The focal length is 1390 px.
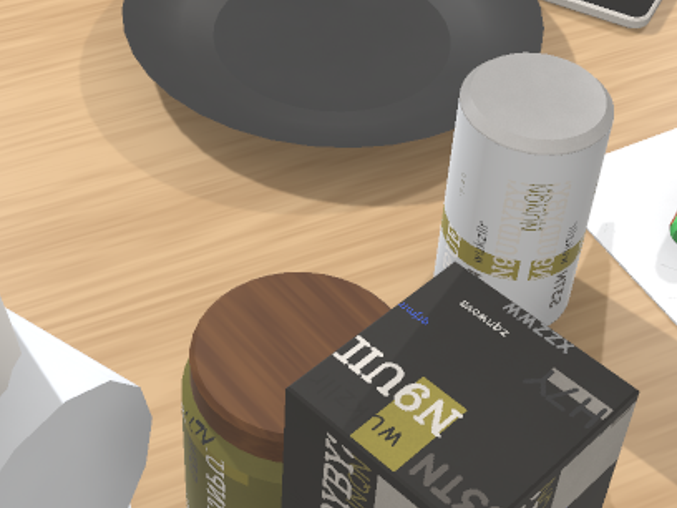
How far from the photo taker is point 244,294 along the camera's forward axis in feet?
1.594

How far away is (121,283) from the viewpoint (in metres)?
0.669

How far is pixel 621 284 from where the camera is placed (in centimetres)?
68.4

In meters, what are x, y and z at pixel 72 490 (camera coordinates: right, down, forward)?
(-0.086, 0.076, 0.450)

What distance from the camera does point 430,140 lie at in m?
0.752

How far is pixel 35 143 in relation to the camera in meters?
0.735

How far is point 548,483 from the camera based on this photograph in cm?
35.5

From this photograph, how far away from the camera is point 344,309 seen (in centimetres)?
48.3

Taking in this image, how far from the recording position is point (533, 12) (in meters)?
0.801

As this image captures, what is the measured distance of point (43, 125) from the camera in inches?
29.34
